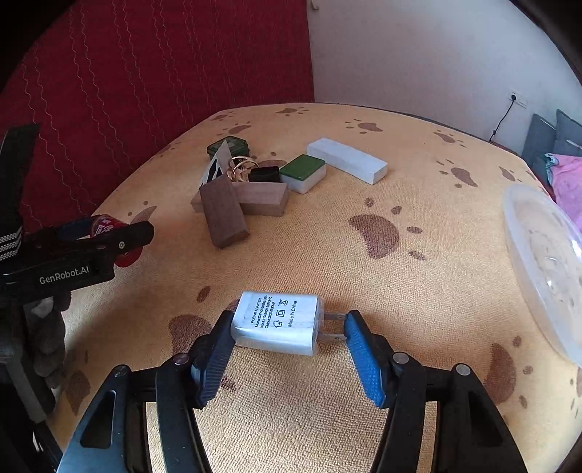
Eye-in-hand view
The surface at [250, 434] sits 92 mm from the camera.
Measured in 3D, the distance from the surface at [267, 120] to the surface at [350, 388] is 411 mm.
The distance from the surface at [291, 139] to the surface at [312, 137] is 29 mm.
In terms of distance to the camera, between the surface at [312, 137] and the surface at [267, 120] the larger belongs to the surface at [267, 120].
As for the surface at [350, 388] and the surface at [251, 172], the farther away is the surface at [251, 172].
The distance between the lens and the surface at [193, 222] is 197 mm.
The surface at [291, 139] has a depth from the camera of 284 mm.
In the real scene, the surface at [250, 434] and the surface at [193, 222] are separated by 181 mm, point to point.
